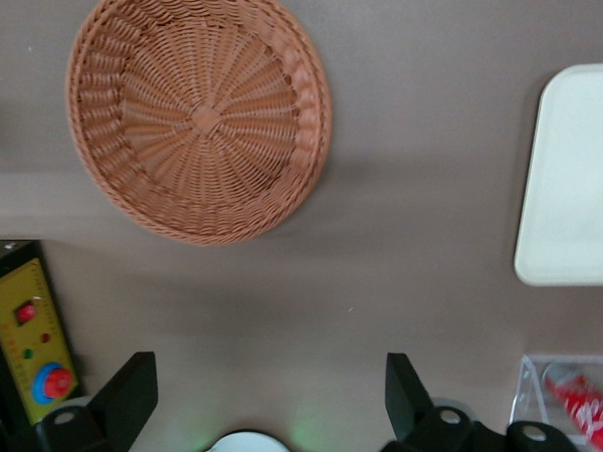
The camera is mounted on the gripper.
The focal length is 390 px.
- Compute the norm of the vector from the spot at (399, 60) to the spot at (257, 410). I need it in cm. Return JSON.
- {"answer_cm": 56.8}
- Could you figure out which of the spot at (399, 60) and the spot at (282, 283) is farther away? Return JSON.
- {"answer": "spot at (282, 283)"}
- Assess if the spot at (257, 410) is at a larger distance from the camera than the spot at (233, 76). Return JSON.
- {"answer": true}
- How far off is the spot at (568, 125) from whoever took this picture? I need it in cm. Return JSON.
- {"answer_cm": 44.8}
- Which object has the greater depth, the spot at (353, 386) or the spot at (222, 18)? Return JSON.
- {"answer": "spot at (353, 386)"}
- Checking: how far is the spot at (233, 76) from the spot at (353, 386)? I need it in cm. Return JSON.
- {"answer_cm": 48.2}
